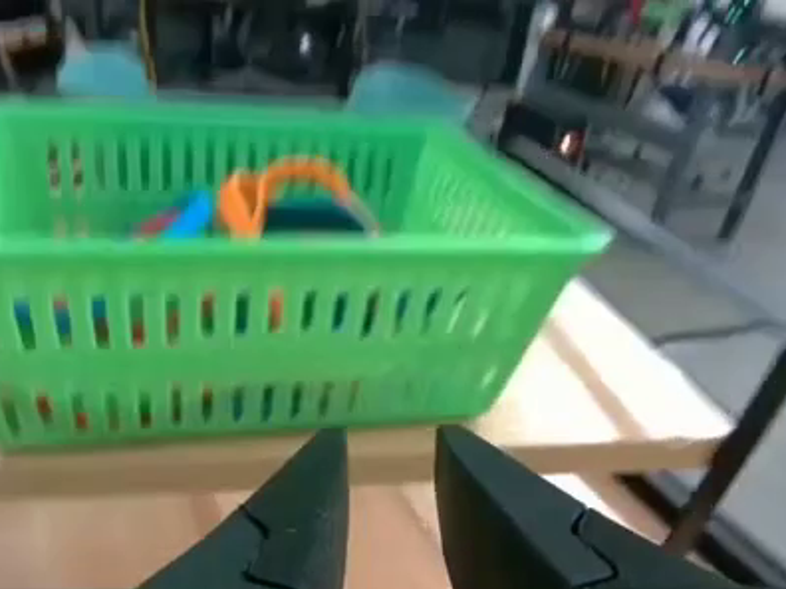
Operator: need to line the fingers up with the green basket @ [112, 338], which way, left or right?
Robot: left
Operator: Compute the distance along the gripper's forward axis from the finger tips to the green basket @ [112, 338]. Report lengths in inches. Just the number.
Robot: 1.3
